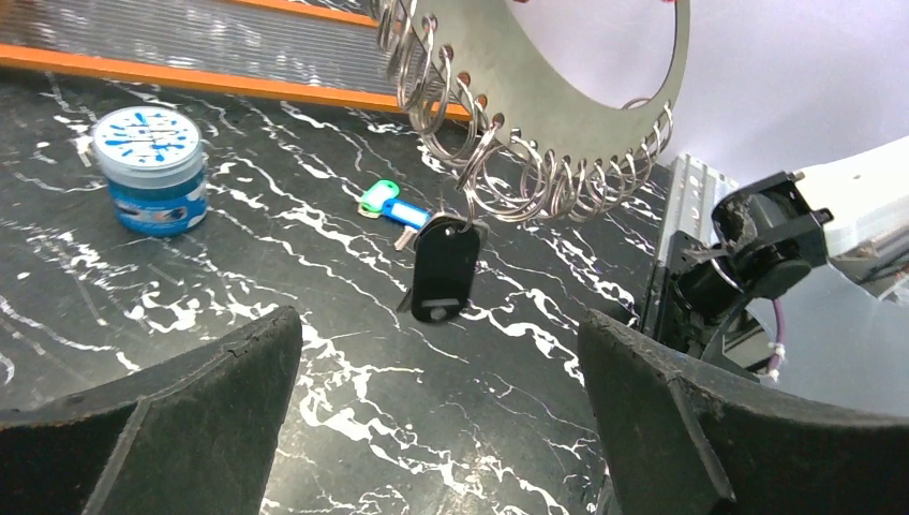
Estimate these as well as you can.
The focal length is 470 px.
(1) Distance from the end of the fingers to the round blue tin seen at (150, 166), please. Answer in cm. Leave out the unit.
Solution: 25.0
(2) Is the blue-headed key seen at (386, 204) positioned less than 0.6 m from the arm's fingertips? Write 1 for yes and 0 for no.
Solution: 1
